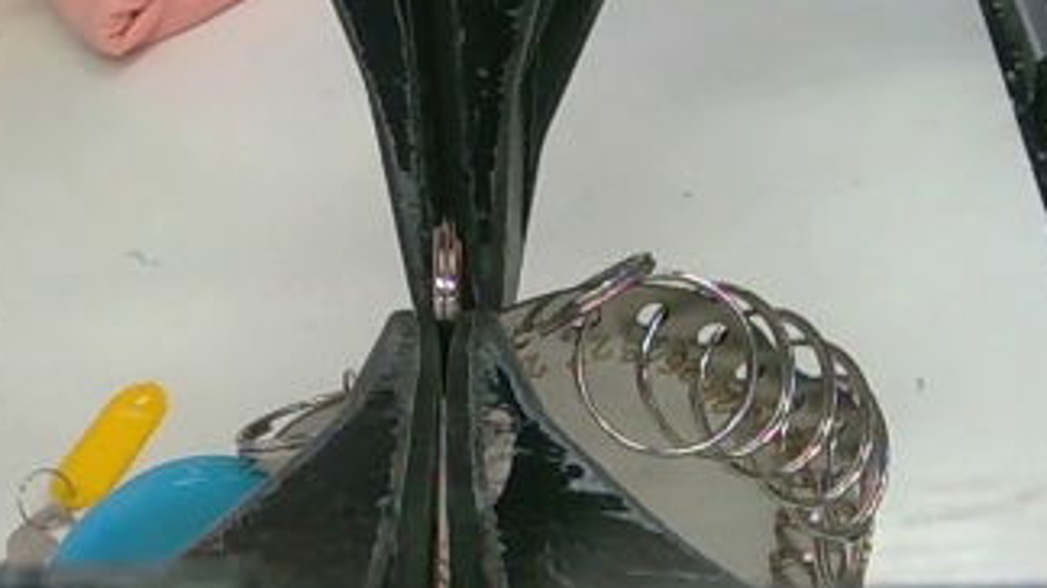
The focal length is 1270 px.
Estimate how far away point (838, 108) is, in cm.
43.1
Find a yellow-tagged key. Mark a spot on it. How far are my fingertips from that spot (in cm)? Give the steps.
Where the fingertips would meet: at (445, 332), depth ≈ 14.9 cm
Yellow-tagged key: at (117, 431), depth ≈ 39.2 cm
Forward = object depth - fingertip depth = 39.2 - 14.9 = 24.3 cm
Right of the fingertips ≈ -10.6 cm
Down from the fingertips ≈ 6.2 cm
Straight-line distance = √(forward² + right² + down²) = √(24.3² + (-10.6)² + 6.2²) = 27.2 cm
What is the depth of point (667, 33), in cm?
48.9
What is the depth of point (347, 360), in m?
0.395
